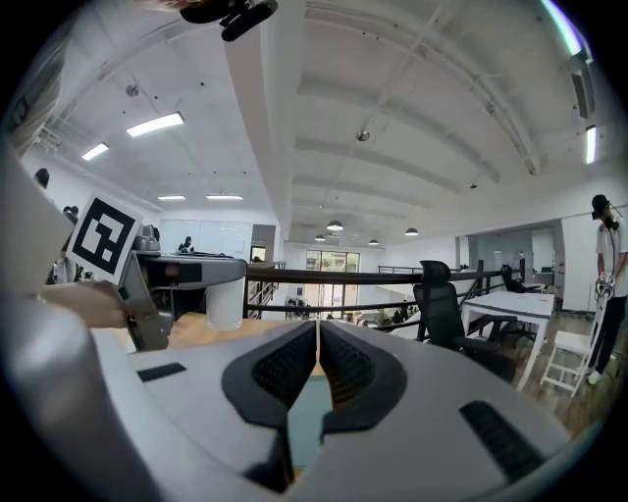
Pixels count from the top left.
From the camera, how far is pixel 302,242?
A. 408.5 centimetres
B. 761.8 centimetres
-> B.
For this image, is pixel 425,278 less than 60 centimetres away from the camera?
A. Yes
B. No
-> B.
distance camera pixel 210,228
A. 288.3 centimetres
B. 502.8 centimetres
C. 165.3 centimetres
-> B.
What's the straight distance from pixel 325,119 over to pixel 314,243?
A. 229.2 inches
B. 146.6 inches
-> A.
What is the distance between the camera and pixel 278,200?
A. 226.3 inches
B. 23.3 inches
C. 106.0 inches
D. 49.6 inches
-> C.
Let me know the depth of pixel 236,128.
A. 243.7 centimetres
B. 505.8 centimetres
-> A.
